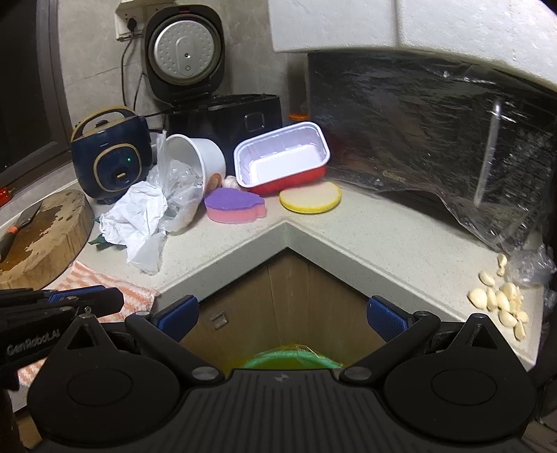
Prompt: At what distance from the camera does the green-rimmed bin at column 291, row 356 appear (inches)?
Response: 21.9 inches.

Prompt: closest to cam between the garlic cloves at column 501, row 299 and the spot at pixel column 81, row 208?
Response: The garlic cloves at column 501, row 299.

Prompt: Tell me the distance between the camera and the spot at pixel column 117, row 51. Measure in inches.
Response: 20.0 inches.

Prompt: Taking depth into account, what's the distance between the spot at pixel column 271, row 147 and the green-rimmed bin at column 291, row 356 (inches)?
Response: 18.4 inches.

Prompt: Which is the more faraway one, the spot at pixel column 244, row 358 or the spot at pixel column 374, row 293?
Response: The spot at pixel column 244, row 358.

